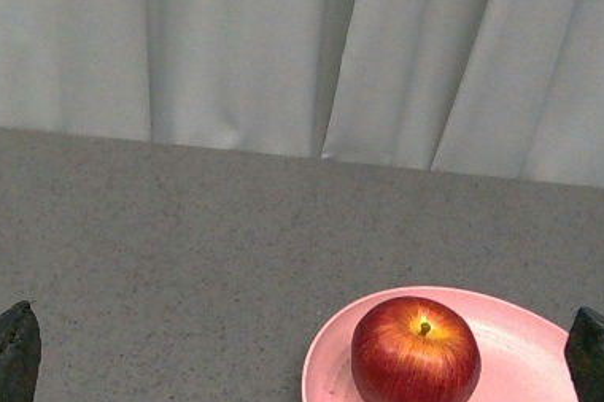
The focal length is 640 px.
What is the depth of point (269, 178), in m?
0.699
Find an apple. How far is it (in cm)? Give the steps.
Pixel: (415, 353)
Edge pixels: (360, 395), (466, 325)
Apparent span = sqrt((466 - 360)**2 + (395 - 325)**2) = 127 px
Real span ~ 8.0 cm
Depth = focal length * real span / apparent span = 640 * 8.0 / 127 = 40.3 cm
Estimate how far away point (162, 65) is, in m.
0.705
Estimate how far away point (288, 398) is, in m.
0.441
